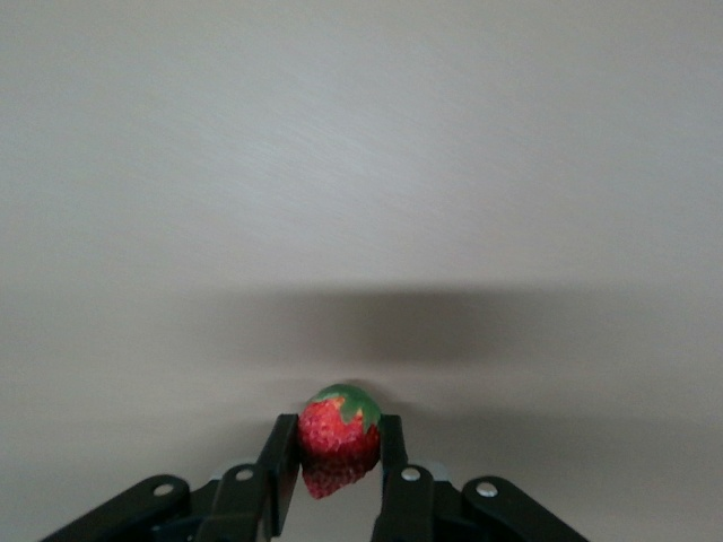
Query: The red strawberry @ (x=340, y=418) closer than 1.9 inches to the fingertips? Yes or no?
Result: yes
